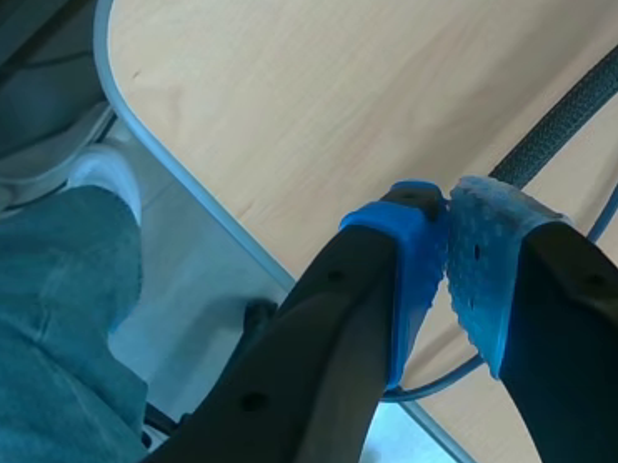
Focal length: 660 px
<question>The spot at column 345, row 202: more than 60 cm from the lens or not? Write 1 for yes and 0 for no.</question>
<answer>0</answer>
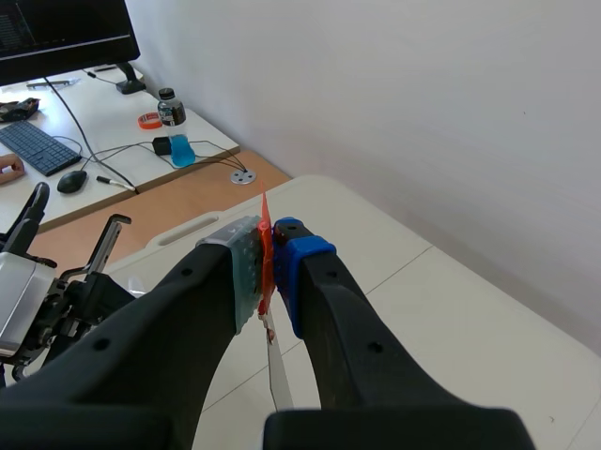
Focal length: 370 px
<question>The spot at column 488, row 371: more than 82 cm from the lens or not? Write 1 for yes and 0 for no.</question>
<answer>0</answer>
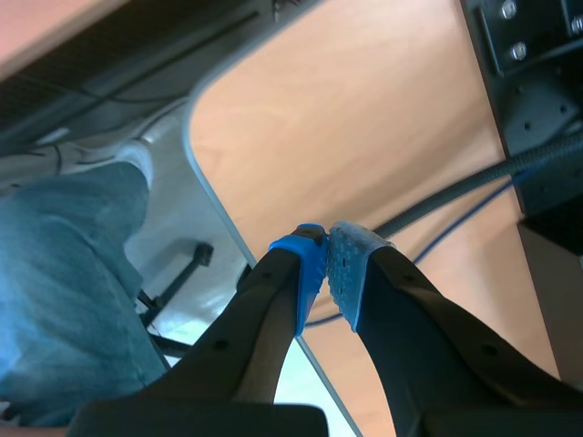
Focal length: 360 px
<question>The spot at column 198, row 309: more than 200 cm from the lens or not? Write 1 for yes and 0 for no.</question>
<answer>0</answer>
